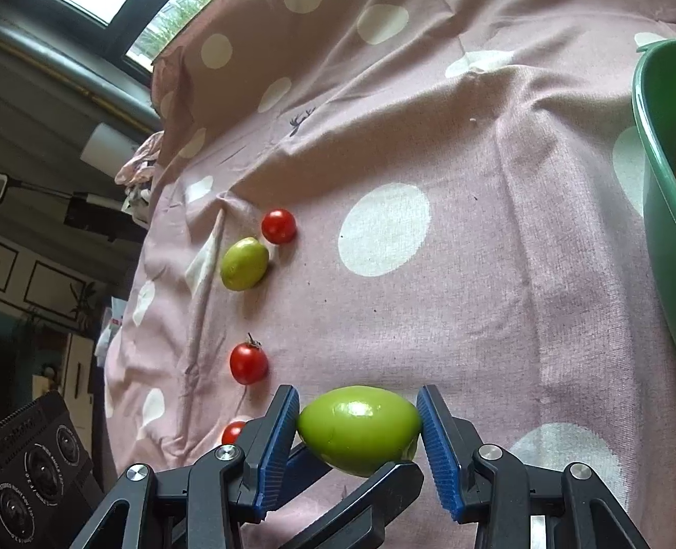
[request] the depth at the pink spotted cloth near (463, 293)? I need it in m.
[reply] Roughly 0.153 m from the viewpoint.
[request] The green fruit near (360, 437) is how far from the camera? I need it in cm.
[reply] 9.2 cm.
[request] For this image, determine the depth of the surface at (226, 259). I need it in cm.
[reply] Roughly 24.6 cm.
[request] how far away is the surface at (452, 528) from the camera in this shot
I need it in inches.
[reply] Looks like 4.0 in.
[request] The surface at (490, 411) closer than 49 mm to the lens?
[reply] nope
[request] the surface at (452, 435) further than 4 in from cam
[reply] nope
